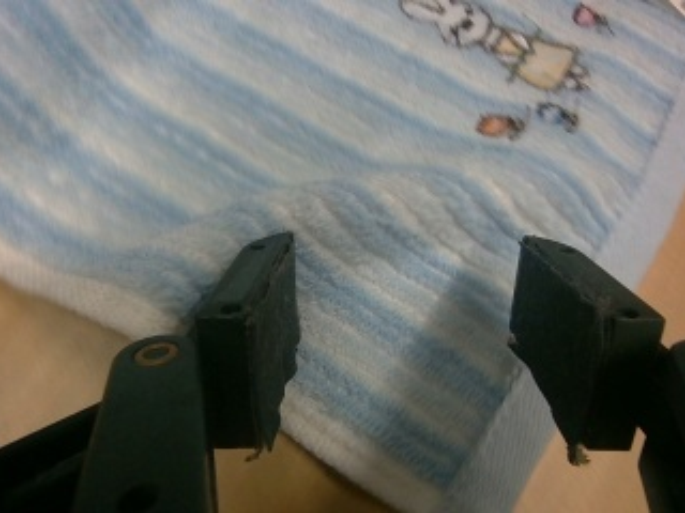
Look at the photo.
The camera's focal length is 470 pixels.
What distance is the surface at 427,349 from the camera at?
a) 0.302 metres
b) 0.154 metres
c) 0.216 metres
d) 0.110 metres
d) 0.110 metres
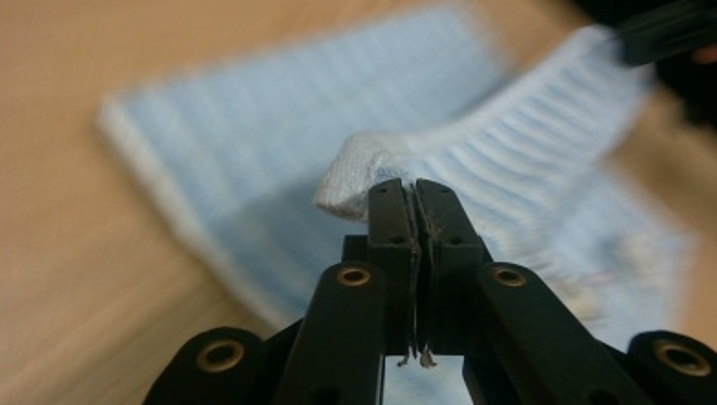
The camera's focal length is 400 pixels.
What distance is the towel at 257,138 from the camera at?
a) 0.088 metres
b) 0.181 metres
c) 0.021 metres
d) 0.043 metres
b) 0.181 metres
